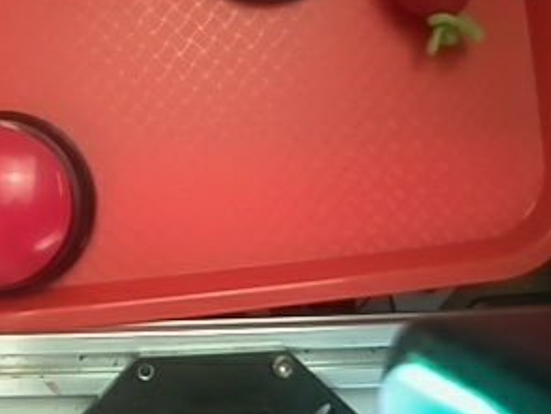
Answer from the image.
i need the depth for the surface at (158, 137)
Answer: about 29.6cm
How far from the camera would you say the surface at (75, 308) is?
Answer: about 27.9cm
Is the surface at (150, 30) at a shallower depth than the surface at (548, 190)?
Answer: yes
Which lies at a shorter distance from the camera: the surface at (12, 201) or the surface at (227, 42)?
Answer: the surface at (12, 201)
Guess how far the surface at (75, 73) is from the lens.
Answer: about 28.8cm
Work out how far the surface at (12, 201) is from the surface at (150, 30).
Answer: about 10.8cm
